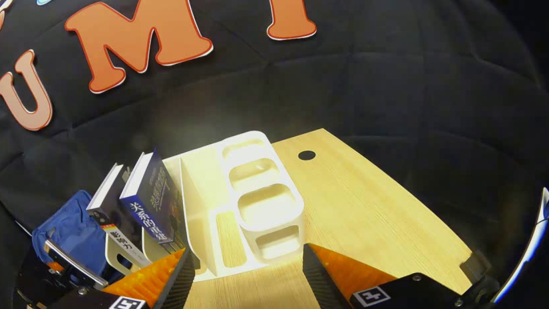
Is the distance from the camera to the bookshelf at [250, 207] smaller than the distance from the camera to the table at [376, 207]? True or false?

True

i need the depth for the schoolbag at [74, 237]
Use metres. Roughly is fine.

0.35 metres

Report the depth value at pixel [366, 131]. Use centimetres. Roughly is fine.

81 centimetres

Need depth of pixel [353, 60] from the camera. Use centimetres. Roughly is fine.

66 centimetres

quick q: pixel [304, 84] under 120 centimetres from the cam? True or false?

True

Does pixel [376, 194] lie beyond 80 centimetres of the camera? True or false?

False

